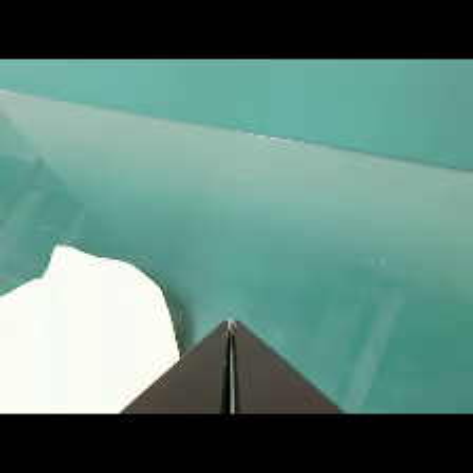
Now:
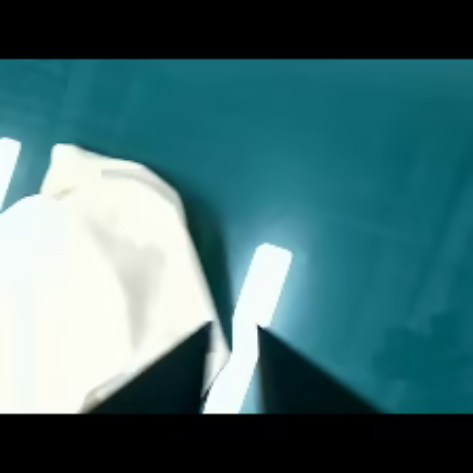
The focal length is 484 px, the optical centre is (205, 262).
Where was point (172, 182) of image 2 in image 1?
[157, 277]
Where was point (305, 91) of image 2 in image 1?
[258, 221]
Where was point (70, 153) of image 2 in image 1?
[74, 251]
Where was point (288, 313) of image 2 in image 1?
hidden
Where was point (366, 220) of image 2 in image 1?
[303, 307]
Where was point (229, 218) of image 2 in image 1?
[202, 303]
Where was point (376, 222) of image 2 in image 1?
[310, 308]
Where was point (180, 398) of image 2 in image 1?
on the gripper
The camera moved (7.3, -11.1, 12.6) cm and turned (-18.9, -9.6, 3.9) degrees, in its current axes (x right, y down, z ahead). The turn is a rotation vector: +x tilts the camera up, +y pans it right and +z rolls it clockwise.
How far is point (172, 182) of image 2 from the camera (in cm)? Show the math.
Match in image 1: (157, 277)
Lens distortion: small
Corrected for the turn = (157, 277) rotated by (18.9, 9.6, -3.9) degrees = (234, 113)
Shift in y = 113 − 182 = -69 px
Pixels from centre = 113 − 262 = -149 px
Depth = (focal length × move down − pixels from centre × move ahead) ÷ shift = (484 × (-11.1) − (-149) × 12.6) ÷ (-69) = (-5372.4 − (-1877.4)) ÷ (-69) = -3495 ÷ (-69) = 50.7 cm
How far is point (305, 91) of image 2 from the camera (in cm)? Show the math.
Match in image 1: (258, 221)
Lens distortion: small
Corrected for the turn = (258, 221) rotated by (18.9, 9.6, -3.9) degrees = (343, 37)
Shift in y = 37 − 91 = -54 px
Pixels from centre = 37 − 262 = -225 px
Depth = (focal length × move down − pixels from centre × move ahead) ÷ shift = (484 × (-11.1) − (-225) × 12.6) ÷ (-54) = (-5372.4 − (-2835)) ÷ (-54) = -2537.4 ÷ (-54) = 47.0 cm
